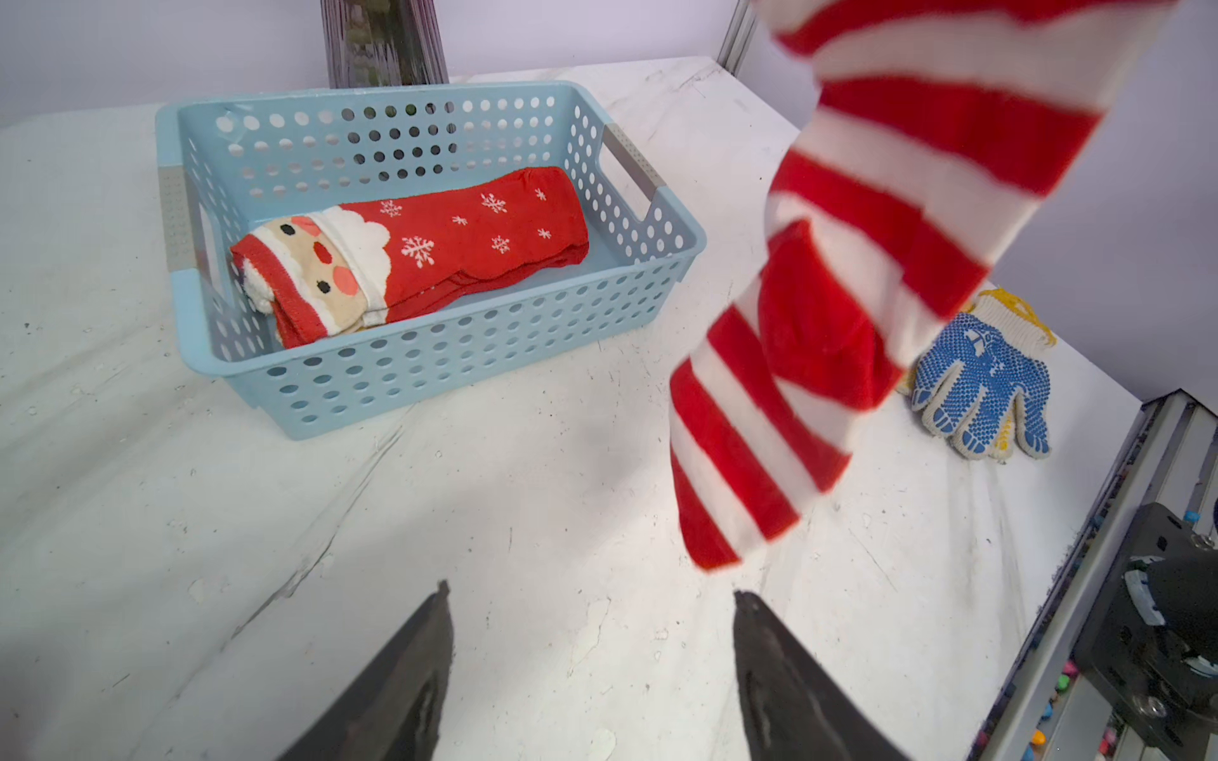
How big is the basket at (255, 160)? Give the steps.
Real size ≈ 29.7 cm
Edges: (171, 276), (702, 230)
Apparent size = √((702 − 171)² + (276 − 230)²) = 533 px
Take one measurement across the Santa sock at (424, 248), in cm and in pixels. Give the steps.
Real size ≈ 24.4 cm
Edges: (247, 292), (581, 210)
Apparent size = √((581 − 247)² + (292 − 210)²) = 344 px
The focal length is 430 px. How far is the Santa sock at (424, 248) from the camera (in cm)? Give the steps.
Depth = focal length × real size / apparent size = 430 × 24.4 / 344 = 30.5 cm
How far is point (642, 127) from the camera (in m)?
0.54
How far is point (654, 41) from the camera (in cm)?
65.1
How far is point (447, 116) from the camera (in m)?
0.35
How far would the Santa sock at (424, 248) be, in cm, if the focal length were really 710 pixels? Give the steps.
Depth = focal length × real size / apparent size = 710 × 24.4 / 344 = 50.4 cm
